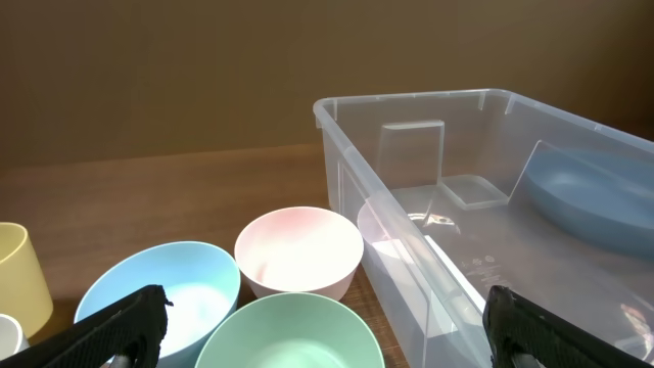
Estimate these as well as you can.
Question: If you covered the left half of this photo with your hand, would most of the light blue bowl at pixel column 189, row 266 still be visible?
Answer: no

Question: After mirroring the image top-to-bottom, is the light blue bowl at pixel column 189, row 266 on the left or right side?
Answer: left

